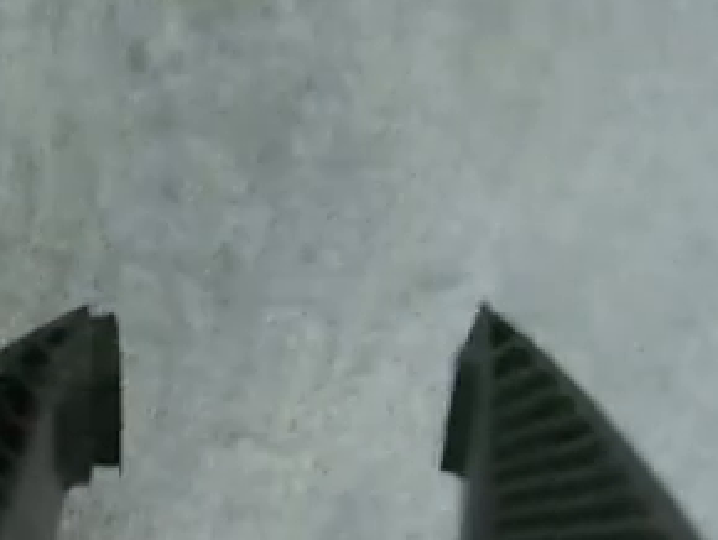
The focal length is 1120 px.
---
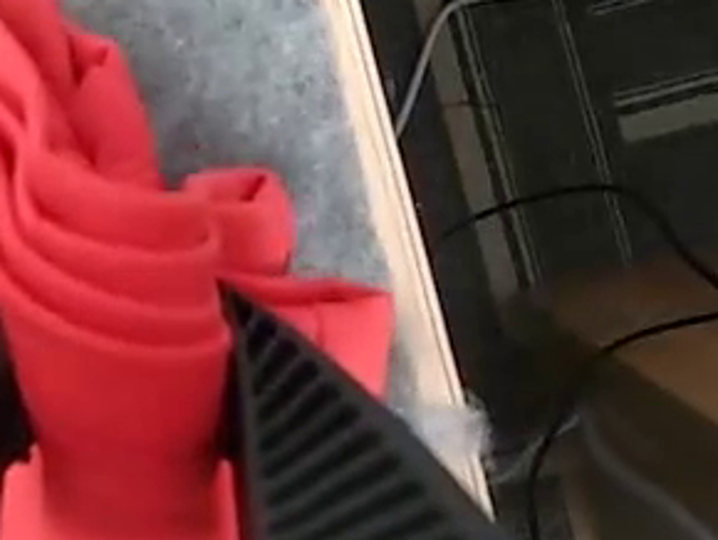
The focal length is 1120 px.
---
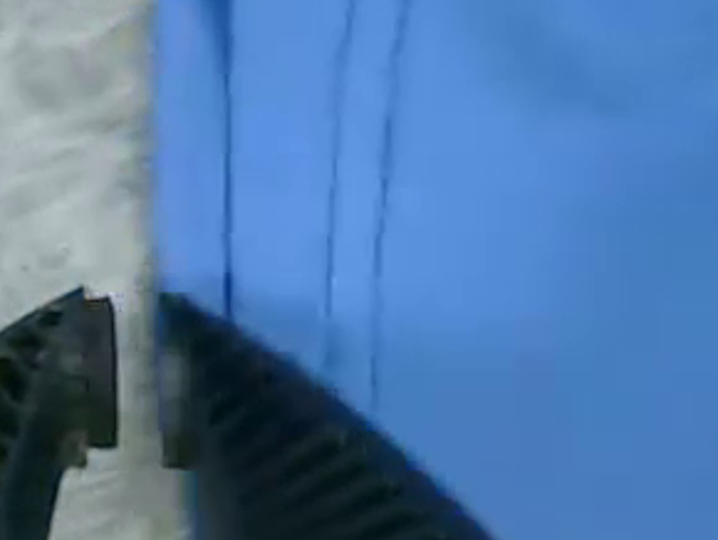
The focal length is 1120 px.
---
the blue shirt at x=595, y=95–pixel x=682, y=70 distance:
0.9cm
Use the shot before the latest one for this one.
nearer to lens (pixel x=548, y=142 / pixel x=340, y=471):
pixel x=340, y=471
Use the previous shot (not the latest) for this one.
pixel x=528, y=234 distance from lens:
108.9cm
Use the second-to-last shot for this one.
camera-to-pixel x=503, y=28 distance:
106.8cm
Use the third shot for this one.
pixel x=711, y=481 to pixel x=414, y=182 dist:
5.6cm
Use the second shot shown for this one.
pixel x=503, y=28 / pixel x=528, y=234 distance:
19.3cm
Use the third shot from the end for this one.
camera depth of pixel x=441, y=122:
26.4cm
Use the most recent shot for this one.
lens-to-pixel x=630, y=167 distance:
12.8cm
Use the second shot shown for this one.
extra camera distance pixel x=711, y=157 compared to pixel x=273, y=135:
91.1cm
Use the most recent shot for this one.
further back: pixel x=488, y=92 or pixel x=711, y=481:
pixel x=711, y=481
